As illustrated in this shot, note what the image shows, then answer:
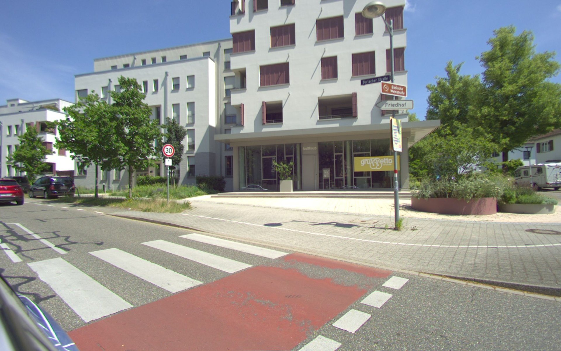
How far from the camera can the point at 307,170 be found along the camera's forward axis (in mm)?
21423

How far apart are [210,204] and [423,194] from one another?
1055 centimetres

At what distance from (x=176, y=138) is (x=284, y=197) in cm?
1262

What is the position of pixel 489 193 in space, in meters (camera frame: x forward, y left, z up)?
(10.67, -7.80, -0.69)

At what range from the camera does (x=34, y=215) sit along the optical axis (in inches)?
480

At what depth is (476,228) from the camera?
7742 millimetres

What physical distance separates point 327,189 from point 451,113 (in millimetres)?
19500

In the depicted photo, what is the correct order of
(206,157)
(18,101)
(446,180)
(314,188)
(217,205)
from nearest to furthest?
1. (446,180)
2. (217,205)
3. (314,188)
4. (206,157)
5. (18,101)

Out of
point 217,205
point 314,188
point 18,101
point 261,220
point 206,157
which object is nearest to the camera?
point 261,220

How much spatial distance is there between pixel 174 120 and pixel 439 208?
28.4 m

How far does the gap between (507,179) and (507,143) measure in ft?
34.9

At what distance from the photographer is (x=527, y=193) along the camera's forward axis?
444 inches

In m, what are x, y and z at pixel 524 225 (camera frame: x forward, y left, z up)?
(8.20, -6.98, -1.38)

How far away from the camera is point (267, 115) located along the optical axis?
25642 millimetres

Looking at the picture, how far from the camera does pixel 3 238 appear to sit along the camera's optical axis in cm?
736

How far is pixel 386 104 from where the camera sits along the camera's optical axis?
791 cm

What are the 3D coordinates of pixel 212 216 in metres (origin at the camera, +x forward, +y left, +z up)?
(11.06, 2.41, -1.53)

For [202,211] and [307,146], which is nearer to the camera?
[202,211]

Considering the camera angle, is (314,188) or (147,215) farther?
(314,188)

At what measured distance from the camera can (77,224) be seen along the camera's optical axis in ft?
32.1

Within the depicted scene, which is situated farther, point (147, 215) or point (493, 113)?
point (493, 113)

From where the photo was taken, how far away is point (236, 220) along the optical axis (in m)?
9.81

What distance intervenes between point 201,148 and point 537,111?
28.0m
